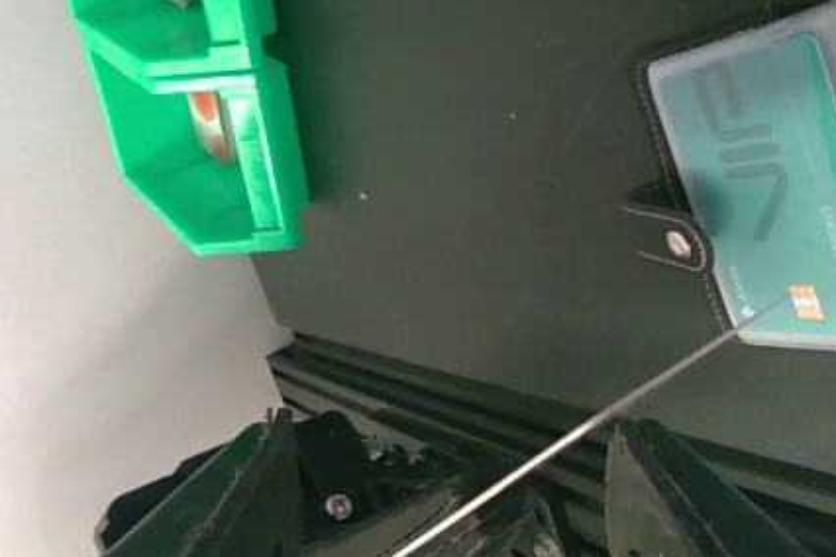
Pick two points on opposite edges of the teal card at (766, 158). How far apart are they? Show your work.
Physical span ≈ 8.7 cm
Endpoints: (732, 56), (825, 337)
Span in pixels = √((825 - 732)² + (337 - 56)²) = 296 px
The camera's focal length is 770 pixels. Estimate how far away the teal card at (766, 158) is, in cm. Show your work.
Distance from the camera = focal length × physical span / span in pixels = 770 × 8.7 / 296 = 22.6 cm
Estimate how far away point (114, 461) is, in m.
0.658
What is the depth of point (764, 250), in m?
0.229
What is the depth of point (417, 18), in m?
0.344
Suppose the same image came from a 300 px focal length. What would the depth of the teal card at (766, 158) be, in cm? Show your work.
Distance from the camera = focal length × physical span / span in pixels = 300 × 8.7 / 296 = 8.8 cm
